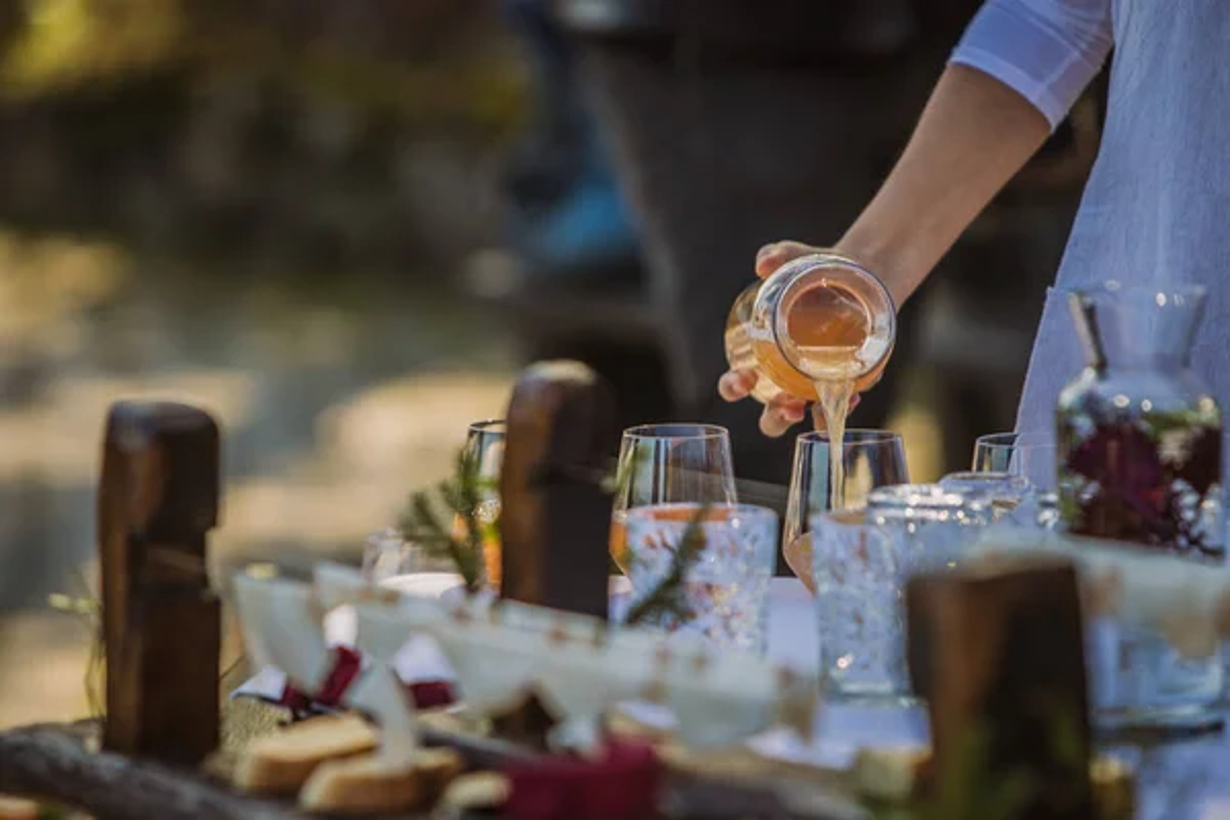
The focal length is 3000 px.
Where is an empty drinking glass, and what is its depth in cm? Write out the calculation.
Pixel: (880, 581)
Edges: (833, 698), (923, 484)
Span in pixels = √((923 − 833)² + (698 − 484)²) = 232 px
Physical span ≈ 12.1 cm
Depth = focal length × physical span / span in pixels = 3000 × 12.1 / 232 = 156.5 cm
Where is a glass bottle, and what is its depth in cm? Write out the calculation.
Pixel: (1142, 480)
Edges: (1130, 288), (1159, 722)
Span in pixels = √((1159 − 1130)² + (722 − 288)²) = 435 px
Physical span ≈ 22.0 cm
Depth = focal length × physical span / span in pixels = 3000 × 22.0 / 435 = 151.7 cm
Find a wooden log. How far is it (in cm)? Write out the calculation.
Pixel: (160, 583)
Edges: (156, 406), (165, 759)
Span in pixels = √((165 − 156)² + (759 − 406)²) = 353 px
Physical span ≈ 17.8 cm
Depth = focal length × physical span / span in pixels = 3000 × 17.8 / 353 = 151.3 cm
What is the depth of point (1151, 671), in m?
1.479
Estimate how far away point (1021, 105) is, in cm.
224.7
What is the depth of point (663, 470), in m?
1.908
